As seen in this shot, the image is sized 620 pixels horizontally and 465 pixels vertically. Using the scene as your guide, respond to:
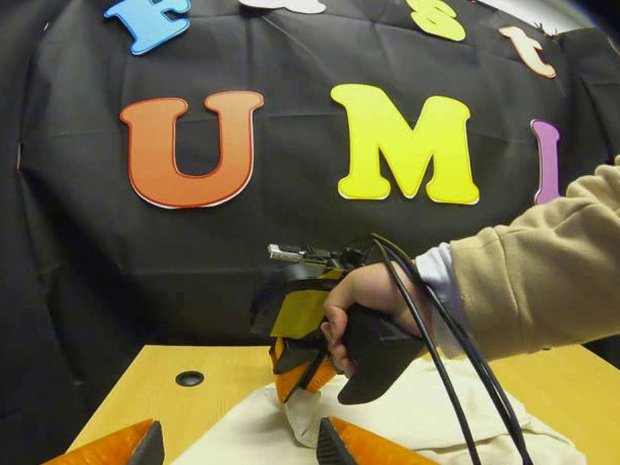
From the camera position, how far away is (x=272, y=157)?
643mm

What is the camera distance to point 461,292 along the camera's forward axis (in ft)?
0.694

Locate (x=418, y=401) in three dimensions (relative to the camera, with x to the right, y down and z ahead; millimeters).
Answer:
(184, 281, 422)

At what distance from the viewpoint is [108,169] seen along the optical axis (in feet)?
1.932

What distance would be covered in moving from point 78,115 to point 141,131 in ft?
0.561

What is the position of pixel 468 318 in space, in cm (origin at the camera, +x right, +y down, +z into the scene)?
(11.7, 6.3, 20.7)

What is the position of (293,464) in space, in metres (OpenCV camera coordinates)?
(-0.005, 0.291, 0.277)

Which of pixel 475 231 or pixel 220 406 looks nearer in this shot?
pixel 220 406

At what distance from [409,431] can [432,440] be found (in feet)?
0.118

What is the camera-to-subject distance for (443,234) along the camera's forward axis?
67.9cm

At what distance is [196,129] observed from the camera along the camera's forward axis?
624mm

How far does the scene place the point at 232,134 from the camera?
0.633m

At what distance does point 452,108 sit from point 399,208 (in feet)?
1.078

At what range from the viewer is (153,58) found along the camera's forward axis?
61.0 cm

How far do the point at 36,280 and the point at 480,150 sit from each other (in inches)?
42.57

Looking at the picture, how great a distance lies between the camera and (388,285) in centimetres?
23.4

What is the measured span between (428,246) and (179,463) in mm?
637

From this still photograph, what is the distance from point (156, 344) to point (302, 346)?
501mm

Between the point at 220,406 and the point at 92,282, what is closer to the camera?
the point at 220,406

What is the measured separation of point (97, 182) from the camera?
580 millimetres

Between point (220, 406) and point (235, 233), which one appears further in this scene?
point (235, 233)
